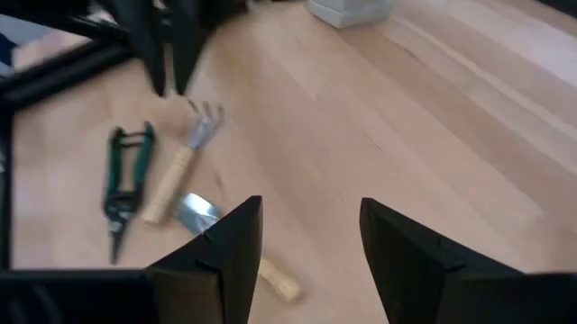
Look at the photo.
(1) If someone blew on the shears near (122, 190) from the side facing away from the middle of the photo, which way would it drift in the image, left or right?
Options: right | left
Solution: right
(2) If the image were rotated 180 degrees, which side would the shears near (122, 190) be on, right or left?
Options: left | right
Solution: right
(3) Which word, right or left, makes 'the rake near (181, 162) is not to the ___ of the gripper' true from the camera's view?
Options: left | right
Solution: right
